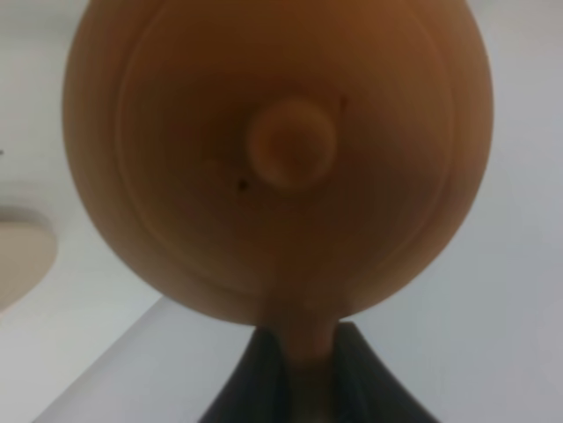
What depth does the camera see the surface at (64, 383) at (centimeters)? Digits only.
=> 61
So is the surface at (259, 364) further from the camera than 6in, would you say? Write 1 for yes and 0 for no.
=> 0
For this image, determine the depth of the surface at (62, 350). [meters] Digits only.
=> 0.50
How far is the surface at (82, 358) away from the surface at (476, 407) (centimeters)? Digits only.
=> 40
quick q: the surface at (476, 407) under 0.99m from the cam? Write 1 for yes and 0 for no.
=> 1
